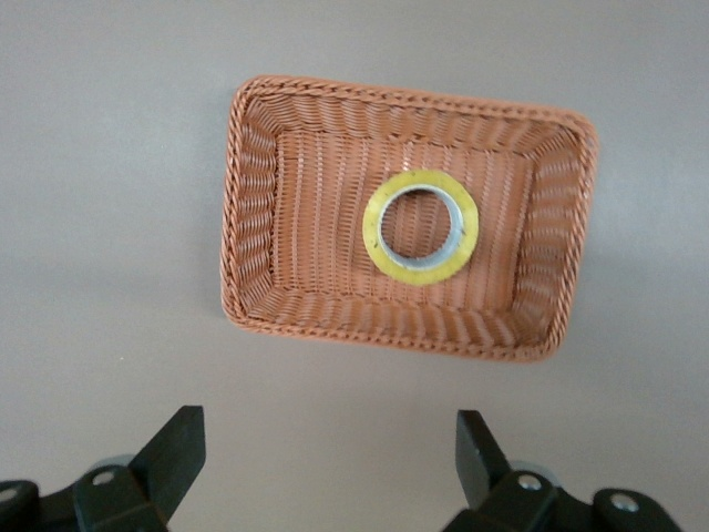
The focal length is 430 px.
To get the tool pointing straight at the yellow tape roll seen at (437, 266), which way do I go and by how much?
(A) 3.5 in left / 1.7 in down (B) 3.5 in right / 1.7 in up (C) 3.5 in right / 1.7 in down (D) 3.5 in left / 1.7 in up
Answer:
B
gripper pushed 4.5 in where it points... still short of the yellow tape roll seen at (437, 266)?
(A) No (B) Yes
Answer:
B
